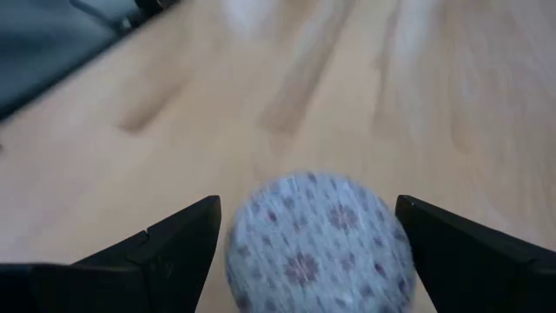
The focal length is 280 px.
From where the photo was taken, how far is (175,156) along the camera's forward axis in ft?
0.57

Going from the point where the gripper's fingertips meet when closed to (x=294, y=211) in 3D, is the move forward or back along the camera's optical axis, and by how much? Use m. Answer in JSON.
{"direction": "back", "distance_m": 0.018}

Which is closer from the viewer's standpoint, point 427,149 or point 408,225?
point 408,225

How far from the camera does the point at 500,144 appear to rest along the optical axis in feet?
0.59

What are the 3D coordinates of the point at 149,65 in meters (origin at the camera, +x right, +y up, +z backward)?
(-0.110, 0.079, -0.238)

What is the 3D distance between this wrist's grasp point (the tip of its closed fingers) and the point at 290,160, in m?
0.06

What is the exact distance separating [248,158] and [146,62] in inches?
5.65

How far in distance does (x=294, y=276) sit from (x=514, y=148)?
0.18 metres

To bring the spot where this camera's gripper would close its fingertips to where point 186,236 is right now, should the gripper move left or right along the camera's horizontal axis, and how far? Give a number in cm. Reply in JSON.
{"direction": "left", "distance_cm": 3.6}

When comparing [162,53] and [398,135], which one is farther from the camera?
[162,53]

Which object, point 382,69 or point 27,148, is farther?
point 382,69

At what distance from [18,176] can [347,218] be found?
0.19 meters

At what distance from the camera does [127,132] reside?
18.6 centimetres

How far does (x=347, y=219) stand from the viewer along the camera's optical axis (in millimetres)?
89

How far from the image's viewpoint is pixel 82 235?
14.0 centimetres

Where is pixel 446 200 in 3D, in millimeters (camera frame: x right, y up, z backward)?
(91, -23, -153)

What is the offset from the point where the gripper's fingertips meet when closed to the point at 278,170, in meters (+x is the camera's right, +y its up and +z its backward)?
(-0.011, 0.011, -0.056)

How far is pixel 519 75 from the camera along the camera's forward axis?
227 millimetres

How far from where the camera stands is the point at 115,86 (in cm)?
21.9

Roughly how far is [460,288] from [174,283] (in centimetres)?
7.5

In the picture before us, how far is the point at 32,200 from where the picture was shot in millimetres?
153

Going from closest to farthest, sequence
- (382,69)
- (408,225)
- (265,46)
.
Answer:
(408,225) < (382,69) < (265,46)

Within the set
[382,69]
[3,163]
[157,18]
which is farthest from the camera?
[157,18]

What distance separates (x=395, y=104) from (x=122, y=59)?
23.0 centimetres

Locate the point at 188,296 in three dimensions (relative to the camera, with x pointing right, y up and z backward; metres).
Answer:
(-0.026, -0.040, -0.081)

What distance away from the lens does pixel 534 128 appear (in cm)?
18.8

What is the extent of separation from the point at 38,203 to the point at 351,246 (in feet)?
0.55
